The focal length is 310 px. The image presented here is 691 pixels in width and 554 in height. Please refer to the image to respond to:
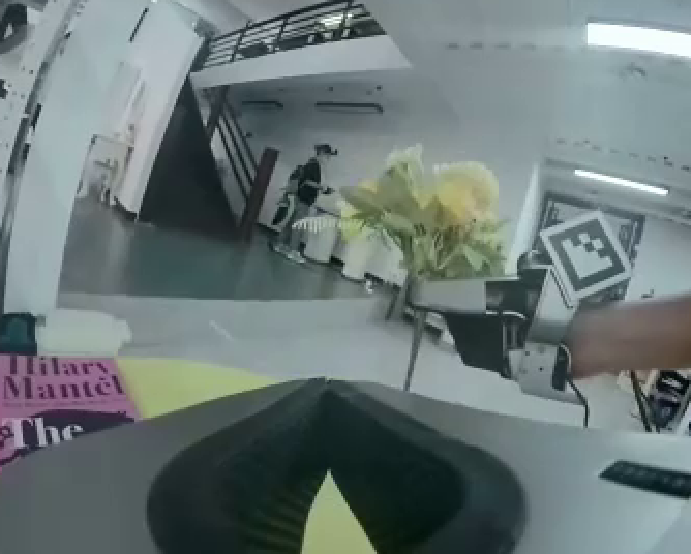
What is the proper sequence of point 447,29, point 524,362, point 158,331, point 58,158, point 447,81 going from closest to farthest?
point 524,362 < point 58,158 < point 158,331 < point 447,29 < point 447,81

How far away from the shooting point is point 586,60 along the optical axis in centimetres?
183.4

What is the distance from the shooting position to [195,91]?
518.4 cm

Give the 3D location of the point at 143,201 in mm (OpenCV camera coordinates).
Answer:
(-2127, -731, 2851)

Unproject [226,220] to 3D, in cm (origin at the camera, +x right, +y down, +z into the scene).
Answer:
(-162.3, -74.4, 401.8)

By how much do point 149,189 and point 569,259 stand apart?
11.709ft

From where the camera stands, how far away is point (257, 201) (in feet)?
12.686

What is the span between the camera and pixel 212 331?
195.2cm

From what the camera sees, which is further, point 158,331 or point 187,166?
point 187,166

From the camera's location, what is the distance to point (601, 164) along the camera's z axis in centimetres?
351.6

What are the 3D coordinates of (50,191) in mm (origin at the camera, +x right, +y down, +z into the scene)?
(-1100, -272, 861)

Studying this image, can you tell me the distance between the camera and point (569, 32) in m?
1.616

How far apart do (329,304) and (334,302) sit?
0.054 meters

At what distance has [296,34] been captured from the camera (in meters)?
3.991

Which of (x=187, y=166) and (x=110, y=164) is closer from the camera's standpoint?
(x=110, y=164)

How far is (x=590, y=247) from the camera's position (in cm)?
22.2

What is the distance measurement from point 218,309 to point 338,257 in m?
2.668

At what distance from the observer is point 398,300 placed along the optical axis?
3.877m

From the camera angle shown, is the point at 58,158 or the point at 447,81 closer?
the point at 58,158

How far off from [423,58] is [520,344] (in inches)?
120.84

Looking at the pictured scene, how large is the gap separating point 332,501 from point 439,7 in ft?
9.811

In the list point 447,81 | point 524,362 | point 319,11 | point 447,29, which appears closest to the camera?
point 524,362

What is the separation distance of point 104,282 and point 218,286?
790mm
